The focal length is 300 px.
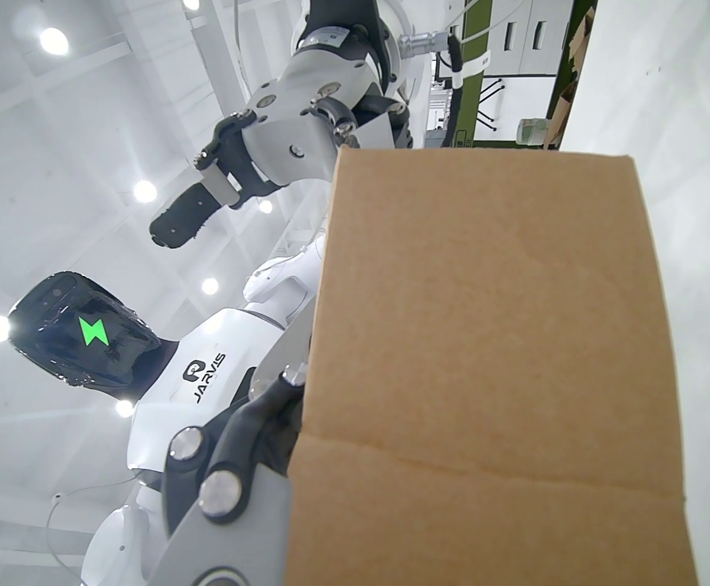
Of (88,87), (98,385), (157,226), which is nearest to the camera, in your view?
(157,226)

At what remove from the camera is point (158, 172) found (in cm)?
367.5

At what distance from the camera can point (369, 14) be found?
0.148m

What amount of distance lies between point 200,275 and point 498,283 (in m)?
4.756

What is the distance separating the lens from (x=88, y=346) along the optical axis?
43.2cm

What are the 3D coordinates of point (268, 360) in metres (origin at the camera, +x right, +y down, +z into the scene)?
(-0.028, 0.021, 0.091)

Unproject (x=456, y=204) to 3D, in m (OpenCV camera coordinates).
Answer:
(0.025, -0.022, 0.072)

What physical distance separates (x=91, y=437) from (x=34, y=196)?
280.3 cm

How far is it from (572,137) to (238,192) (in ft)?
1.724

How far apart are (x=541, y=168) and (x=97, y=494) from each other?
206.84 inches

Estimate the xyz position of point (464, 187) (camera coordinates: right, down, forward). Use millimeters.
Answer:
(27, -27, 73)

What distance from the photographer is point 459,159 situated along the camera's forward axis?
7.7cm

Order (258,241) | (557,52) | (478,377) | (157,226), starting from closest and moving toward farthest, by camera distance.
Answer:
(478,377) → (157,226) → (557,52) → (258,241)

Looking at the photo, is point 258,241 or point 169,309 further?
point 258,241

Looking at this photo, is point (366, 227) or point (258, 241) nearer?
point (366, 227)

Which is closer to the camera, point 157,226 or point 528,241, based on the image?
point 528,241

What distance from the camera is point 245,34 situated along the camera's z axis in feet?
13.598

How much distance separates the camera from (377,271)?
6.6 cm

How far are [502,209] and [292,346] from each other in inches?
2.83

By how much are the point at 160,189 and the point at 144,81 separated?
4.355 feet

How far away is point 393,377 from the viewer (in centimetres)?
5.7

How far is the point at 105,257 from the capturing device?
3282 millimetres

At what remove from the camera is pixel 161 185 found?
3.723 metres
